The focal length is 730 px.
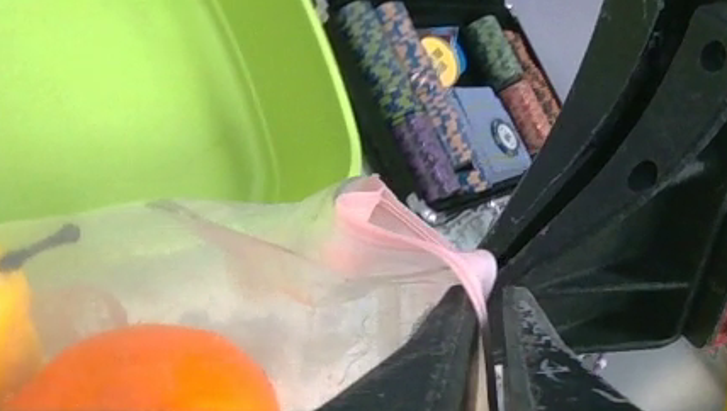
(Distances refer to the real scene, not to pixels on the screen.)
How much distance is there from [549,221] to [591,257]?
0.015 m

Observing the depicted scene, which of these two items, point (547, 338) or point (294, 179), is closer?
point (547, 338)

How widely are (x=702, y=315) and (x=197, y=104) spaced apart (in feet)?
1.270

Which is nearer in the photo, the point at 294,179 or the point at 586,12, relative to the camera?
the point at 294,179

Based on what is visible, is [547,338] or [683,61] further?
[683,61]

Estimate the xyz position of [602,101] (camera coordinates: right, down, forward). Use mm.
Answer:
(64, -28, 187)

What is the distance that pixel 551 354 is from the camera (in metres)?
0.102

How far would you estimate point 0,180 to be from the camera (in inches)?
16.12

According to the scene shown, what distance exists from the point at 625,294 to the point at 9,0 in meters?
0.402

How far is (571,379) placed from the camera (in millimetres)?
91

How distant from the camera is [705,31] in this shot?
16.0 cm

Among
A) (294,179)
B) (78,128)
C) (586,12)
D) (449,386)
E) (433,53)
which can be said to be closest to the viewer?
(449,386)

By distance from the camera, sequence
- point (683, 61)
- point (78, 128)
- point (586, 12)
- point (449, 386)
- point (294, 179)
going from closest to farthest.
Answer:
point (449, 386), point (683, 61), point (78, 128), point (294, 179), point (586, 12)

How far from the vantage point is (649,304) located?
0.666 feet

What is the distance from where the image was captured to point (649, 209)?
18.4 centimetres

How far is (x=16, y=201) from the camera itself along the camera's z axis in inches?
16.11

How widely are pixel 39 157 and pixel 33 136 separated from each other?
0.013 m

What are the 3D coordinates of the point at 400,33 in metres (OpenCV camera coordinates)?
(0.034, -0.146, 0.624)

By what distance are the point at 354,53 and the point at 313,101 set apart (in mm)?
118

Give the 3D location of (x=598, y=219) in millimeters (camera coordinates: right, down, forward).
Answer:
(60, 4, 178)

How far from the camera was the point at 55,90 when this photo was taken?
0.451 metres

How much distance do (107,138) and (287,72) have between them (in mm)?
120

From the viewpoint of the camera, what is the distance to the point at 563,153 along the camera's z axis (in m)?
0.192
